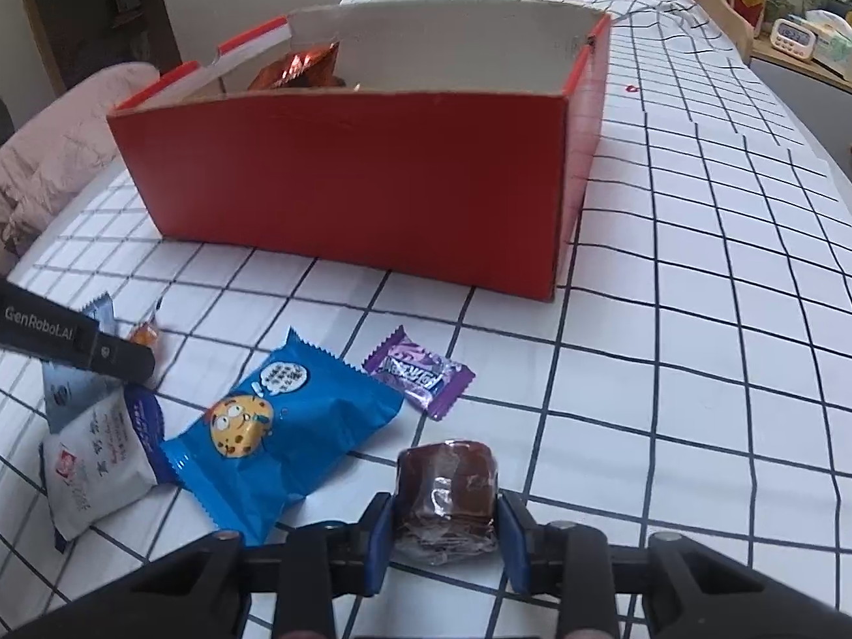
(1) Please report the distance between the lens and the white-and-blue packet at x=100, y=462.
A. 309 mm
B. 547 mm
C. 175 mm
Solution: C
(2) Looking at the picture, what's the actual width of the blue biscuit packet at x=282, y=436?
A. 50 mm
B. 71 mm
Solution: A
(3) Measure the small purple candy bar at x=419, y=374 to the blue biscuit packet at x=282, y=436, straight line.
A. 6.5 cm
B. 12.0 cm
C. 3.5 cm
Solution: A
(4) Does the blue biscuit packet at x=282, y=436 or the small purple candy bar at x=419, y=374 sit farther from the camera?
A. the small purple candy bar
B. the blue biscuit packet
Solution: A
